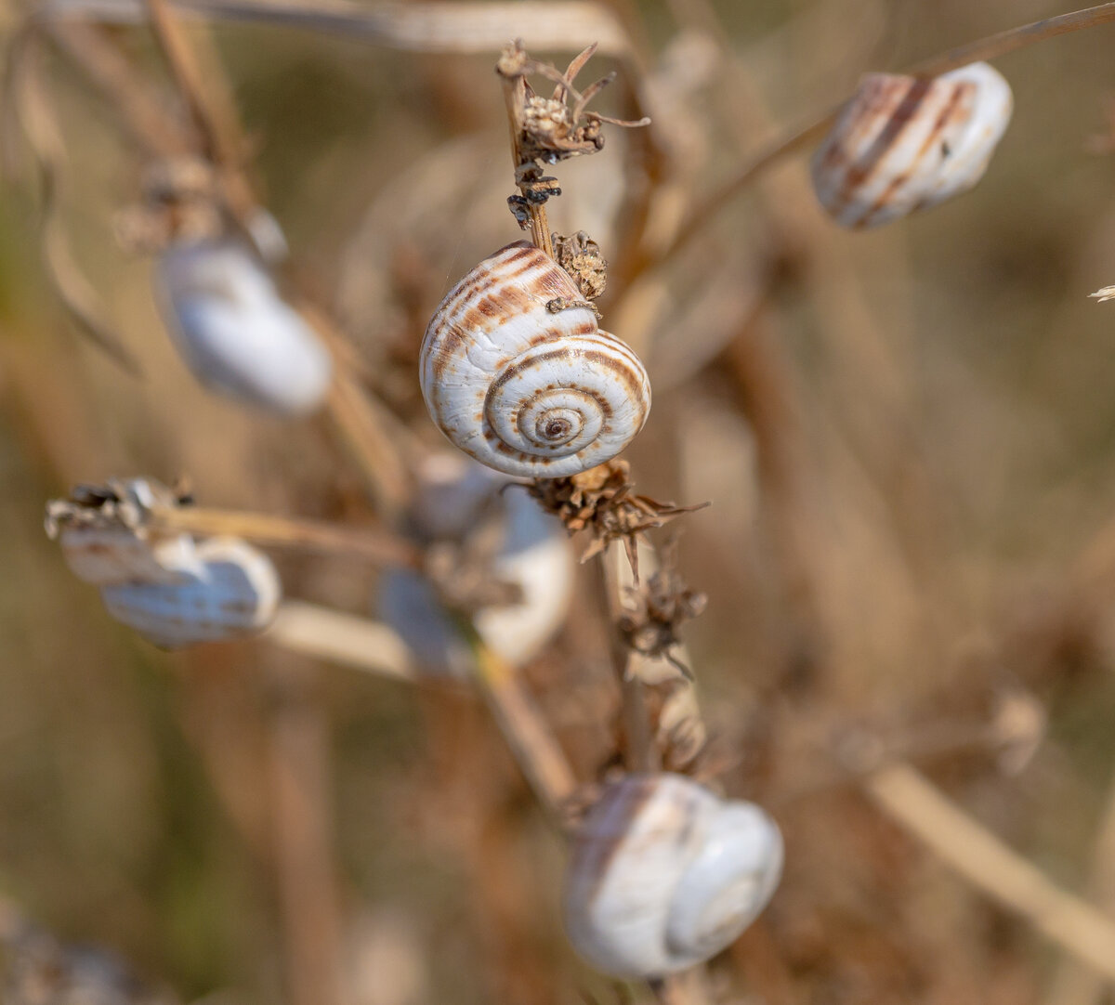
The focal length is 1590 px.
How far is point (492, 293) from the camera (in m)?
0.092
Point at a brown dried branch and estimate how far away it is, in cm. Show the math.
Position in the image: (546, 133)
Edge pixels: (537, 246), (551, 66)
Apparent size = sqrt((551 - 537)^2 + (246 - 66)^2) = 181 px
Physical size: about 1.1 cm
Distance from the camera = focal length * physical size / apparent size = 1590 * 1.1 / 181 = 9.7 cm
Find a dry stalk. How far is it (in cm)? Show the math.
Position in the image: (290, 532)
Edge pixels: (150, 513), (422, 557)
Apparent size = sqrt((422 - 150)^2 + (557 - 513)^2) = 276 px
Physical size: about 2.1 cm
Distance from the camera = focal length * physical size / apparent size = 1590 * 2.1 / 276 = 12.1 cm
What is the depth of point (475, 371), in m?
0.094
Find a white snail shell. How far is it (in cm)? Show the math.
Position in the image: (530, 370)
Edge pixels: (453, 288), (609, 457)
Apparent size = sqrt((609 - 453)^2 + (457 - 288)^2) = 230 px
Physical size: about 1.4 cm
Distance from the camera = focal length * physical size / apparent size = 1590 * 1.4 / 230 = 9.7 cm
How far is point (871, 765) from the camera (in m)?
0.160
